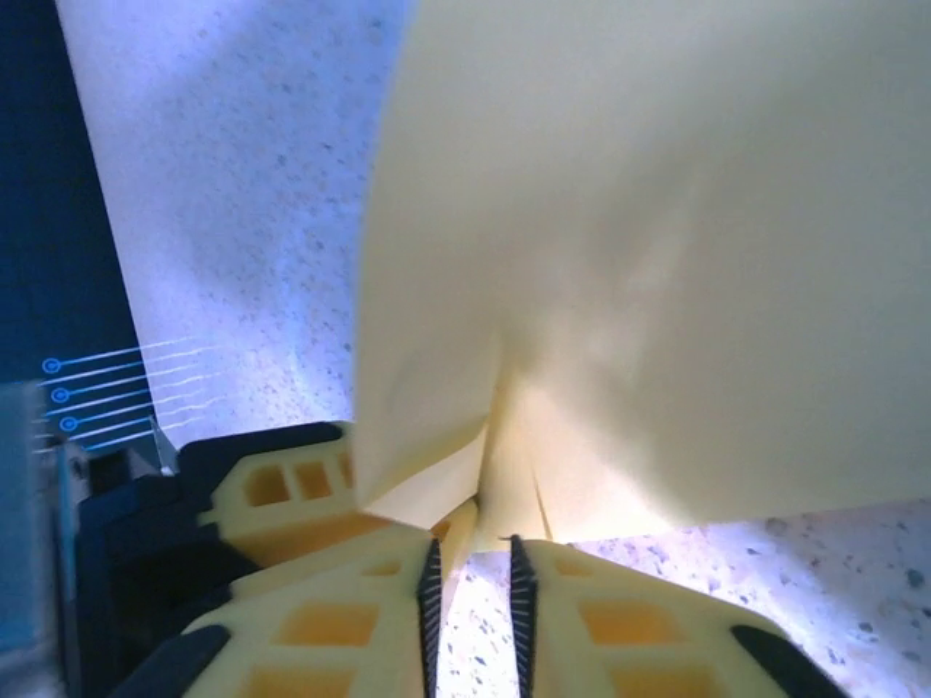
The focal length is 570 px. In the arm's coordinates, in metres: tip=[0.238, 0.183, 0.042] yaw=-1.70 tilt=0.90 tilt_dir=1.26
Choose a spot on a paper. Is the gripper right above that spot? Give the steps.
Paper: pixel (650, 211)
Going straight down, the gripper lands at: (617, 489)
Gap right in the picture: about 0.003 m
Gap up in the picture: about 0.055 m
Picture right, in the arm's axes = (cos(yaw), sin(yaw)) = (cos(-1.70), sin(-1.70)) = (-0.129, -0.992)
Picture up, in the arm's axes = (-sin(yaw), cos(yaw)) = (0.992, -0.129)
Move = gap right * picture right + gap up * picture up = 0.003 * (-0.129, -0.992) + 0.055 * (0.992, -0.129) = (0.054, -0.010) m
Target = tip + move = (0.238, 0.183) + (0.054, -0.010) = (0.292, 0.173) m
Distance to move = sqrt(0.054^2 + (-0.010)^2) = 0.055 m
Lined up (within 0.02 m)? 0.055 >= 0.02, so no
